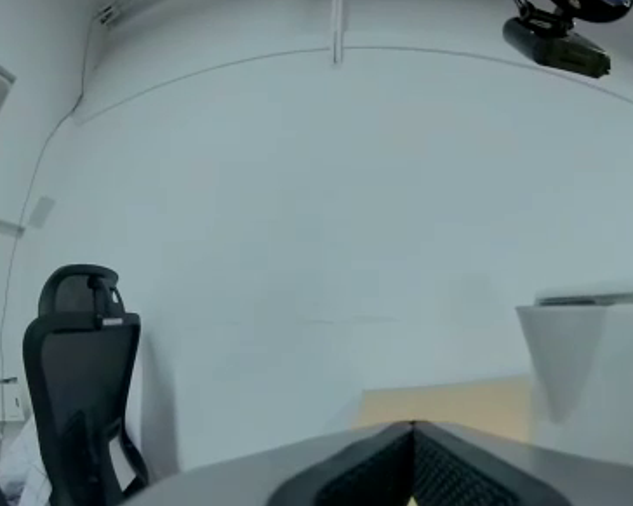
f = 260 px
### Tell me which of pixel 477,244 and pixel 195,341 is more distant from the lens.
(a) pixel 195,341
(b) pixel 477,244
(a) pixel 195,341

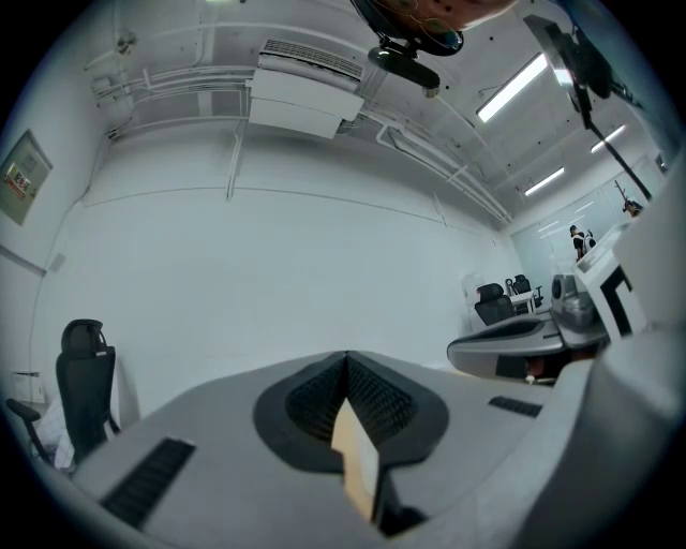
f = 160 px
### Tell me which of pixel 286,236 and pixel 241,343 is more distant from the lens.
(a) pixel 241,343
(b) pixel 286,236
(b) pixel 286,236

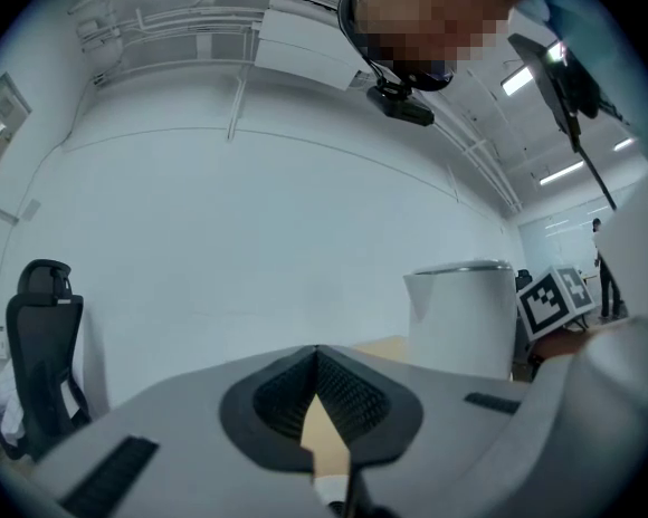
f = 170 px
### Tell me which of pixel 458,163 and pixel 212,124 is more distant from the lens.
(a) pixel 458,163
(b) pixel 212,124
(a) pixel 458,163

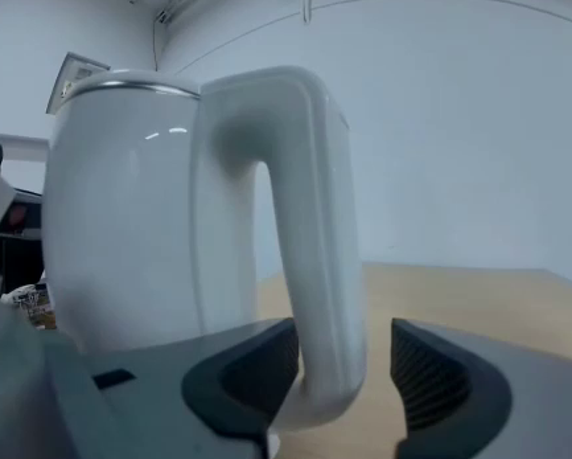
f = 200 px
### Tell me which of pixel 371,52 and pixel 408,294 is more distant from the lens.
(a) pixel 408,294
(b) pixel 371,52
(b) pixel 371,52

